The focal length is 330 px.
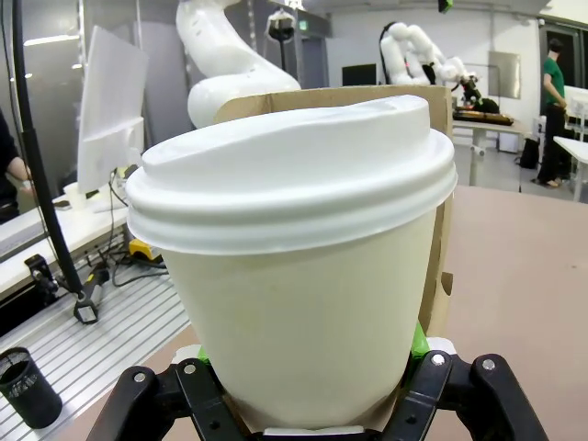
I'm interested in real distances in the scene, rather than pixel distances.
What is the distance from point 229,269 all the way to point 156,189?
0.023 metres

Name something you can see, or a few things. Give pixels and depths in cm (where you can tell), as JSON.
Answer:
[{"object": "carrier", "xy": [441, 109]}, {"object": "cup", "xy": [303, 295], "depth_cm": 6.4}]

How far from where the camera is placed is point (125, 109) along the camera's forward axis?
0.894 meters

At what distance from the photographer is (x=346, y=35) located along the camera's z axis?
17.791 feet

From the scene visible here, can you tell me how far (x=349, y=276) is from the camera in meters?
0.063

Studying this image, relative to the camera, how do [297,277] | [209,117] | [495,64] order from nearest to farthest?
[297,277]
[209,117]
[495,64]

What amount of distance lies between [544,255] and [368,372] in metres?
0.467

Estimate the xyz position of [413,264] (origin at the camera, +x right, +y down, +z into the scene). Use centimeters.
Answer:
(2.7, 0.8, 7.2)

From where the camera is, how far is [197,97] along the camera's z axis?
552mm

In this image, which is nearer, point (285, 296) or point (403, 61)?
point (285, 296)

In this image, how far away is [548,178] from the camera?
316.0 cm

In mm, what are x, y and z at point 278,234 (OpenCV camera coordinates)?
(-3, 1, 57)

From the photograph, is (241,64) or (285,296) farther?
(241,64)

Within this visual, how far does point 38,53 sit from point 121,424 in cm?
360.4

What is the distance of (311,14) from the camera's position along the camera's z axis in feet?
16.549

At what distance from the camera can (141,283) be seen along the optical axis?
0.700 metres

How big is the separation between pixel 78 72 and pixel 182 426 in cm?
359.5

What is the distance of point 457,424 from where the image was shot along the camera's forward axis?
0.201m
